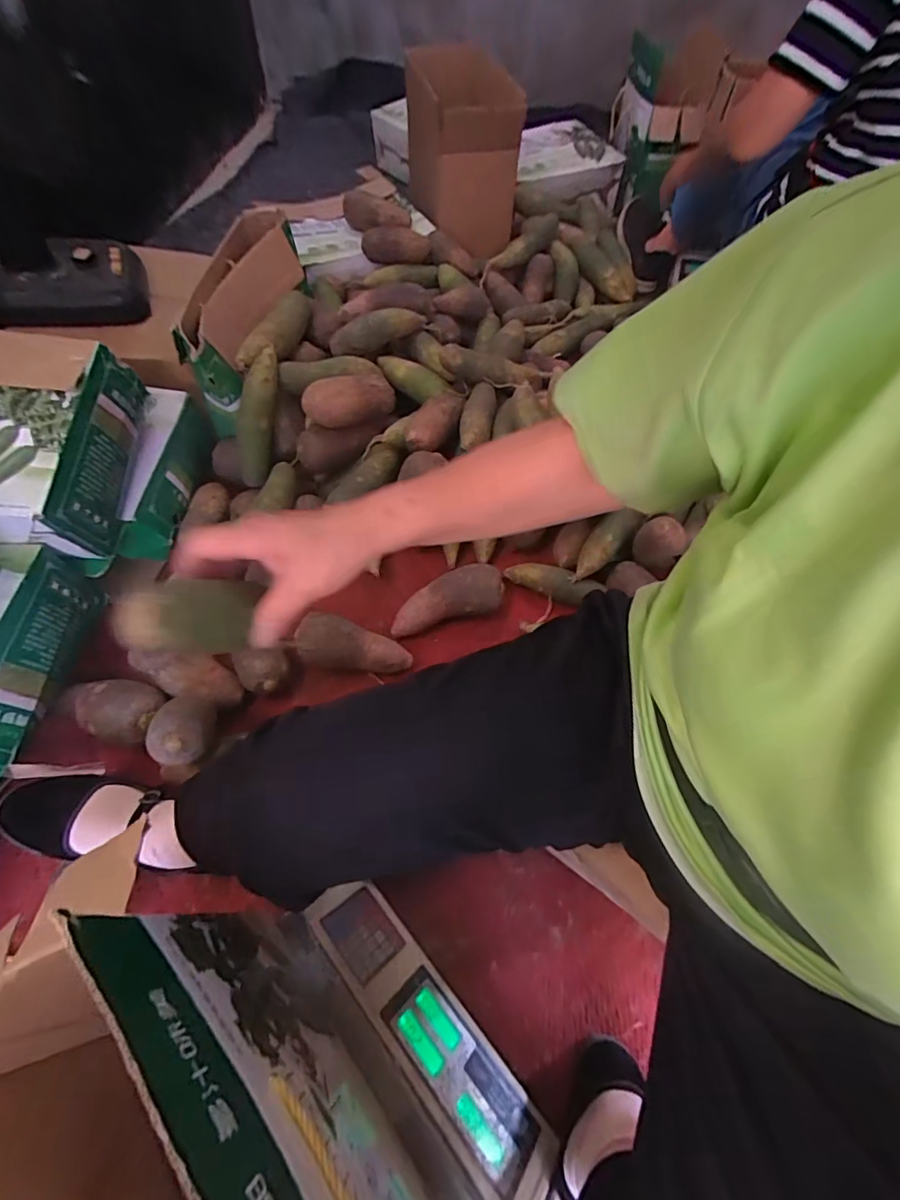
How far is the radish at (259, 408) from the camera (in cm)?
83.5
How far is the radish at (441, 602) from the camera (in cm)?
79.2
